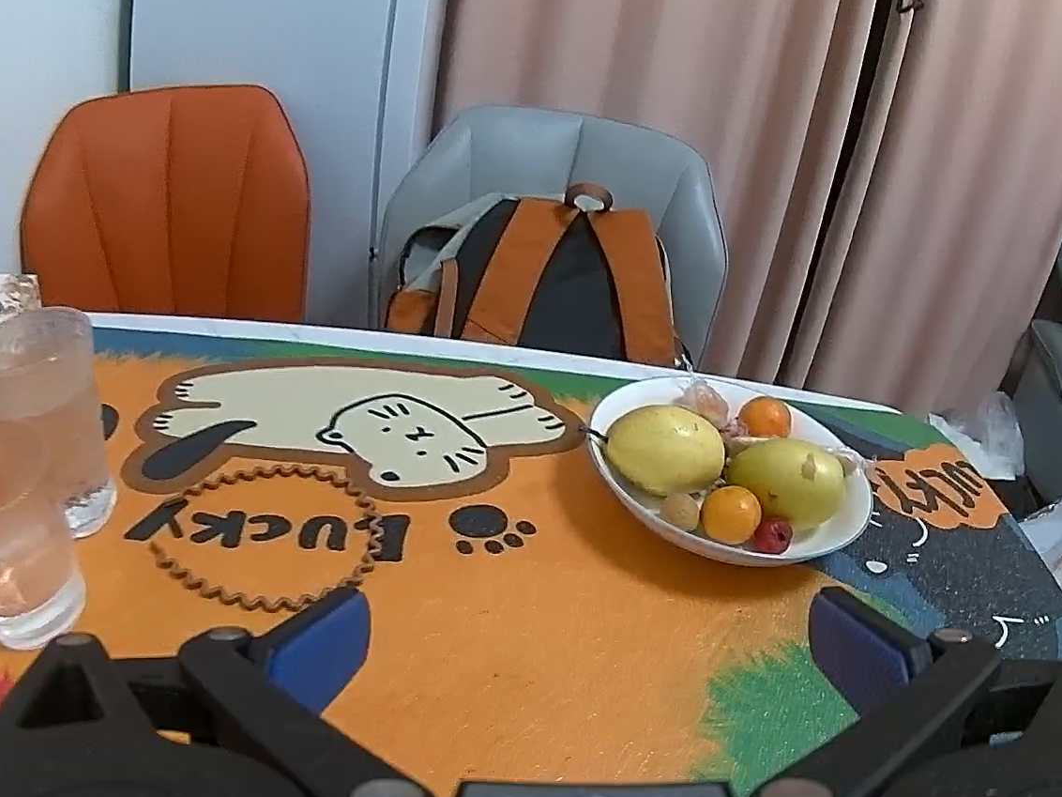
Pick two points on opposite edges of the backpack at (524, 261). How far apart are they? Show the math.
Physical size ≈ 34.3 cm
Opposite edges: (406, 246), (668, 280)
Apparent size = √((668 − 406)² + (280 − 246)²) = 264 px
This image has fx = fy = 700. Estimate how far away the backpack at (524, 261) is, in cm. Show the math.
Depth = focal length × physical size / apparent size = 700 × 34.3 / 264 = 90.9 cm
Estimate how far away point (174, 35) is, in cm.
87.1
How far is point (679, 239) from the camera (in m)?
0.92
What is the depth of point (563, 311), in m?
0.83
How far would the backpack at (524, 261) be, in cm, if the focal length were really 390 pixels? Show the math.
Depth = focal length × physical size / apparent size = 390 × 34.3 / 264 = 50.7 cm
